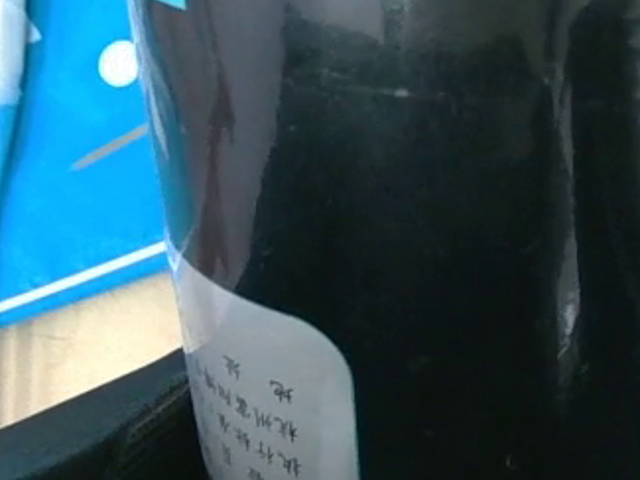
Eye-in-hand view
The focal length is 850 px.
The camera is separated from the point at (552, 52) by 6.4 centimetres.
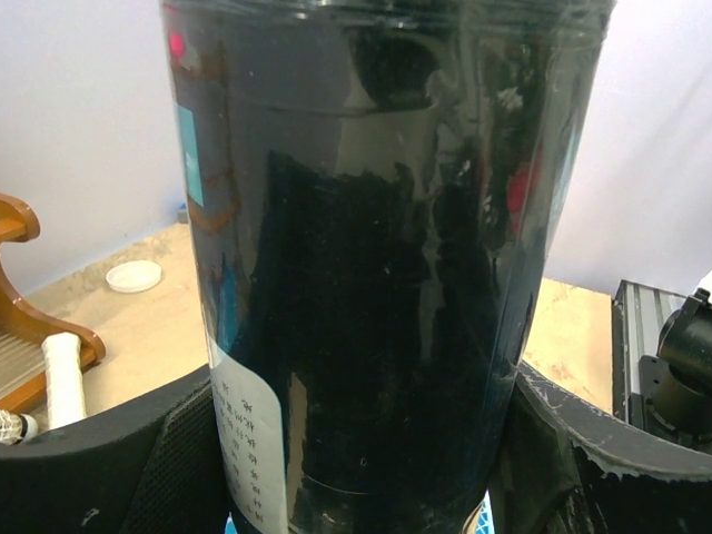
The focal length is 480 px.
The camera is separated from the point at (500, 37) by 5.6 centimetres.
